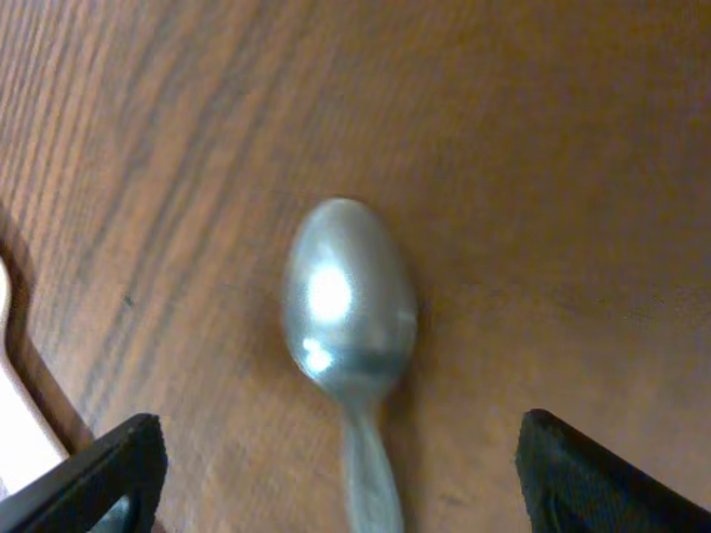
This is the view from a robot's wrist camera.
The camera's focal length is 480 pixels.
1. What does the arm have to do, in the gripper's frame, to bring its fingertips to the metal utensil at column 348, row 289 (m)? Count left and down and forward as positive.
[-0.002, -0.017, 0.030]
